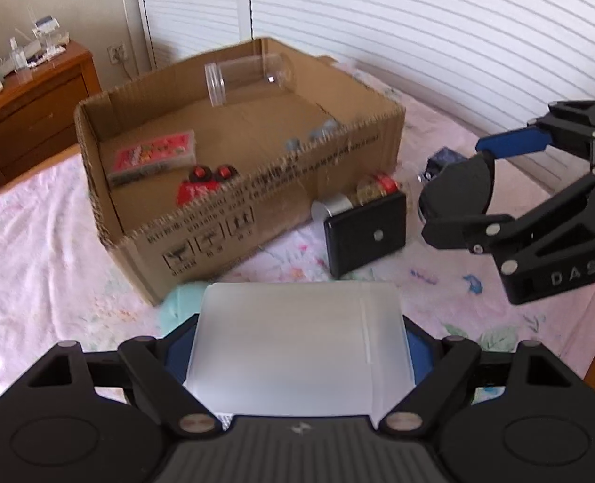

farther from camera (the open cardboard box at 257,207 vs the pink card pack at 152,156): the pink card pack
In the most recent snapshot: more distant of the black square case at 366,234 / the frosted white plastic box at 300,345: the black square case
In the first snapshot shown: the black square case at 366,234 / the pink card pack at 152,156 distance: 8.4 in
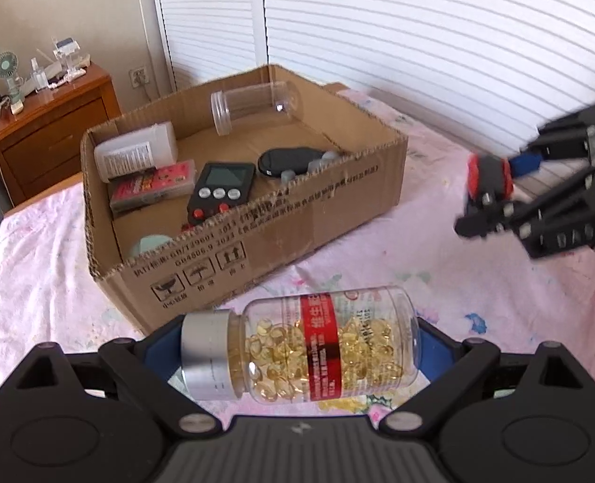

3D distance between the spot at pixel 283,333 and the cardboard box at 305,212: 5.6 in
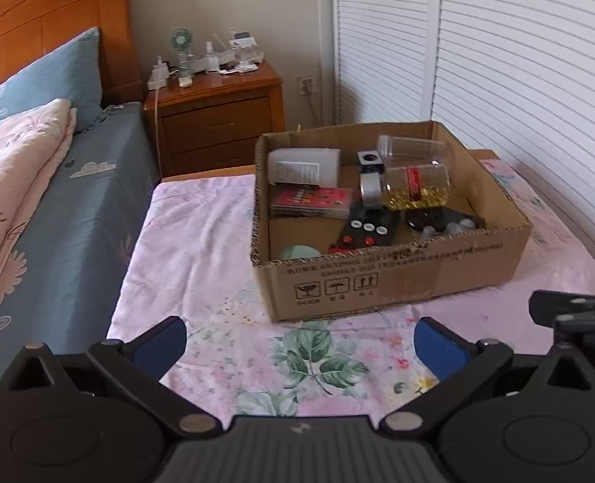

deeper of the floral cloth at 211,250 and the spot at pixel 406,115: the spot at pixel 406,115
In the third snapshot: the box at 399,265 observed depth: 10.8 in
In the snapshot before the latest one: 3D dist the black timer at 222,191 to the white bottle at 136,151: 4.2 in
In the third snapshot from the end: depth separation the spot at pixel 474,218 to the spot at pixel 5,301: 3.4 in
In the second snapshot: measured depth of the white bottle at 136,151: 12.5 in
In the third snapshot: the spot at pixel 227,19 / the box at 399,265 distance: 54.7 in
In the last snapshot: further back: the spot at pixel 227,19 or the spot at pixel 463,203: the spot at pixel 227,19
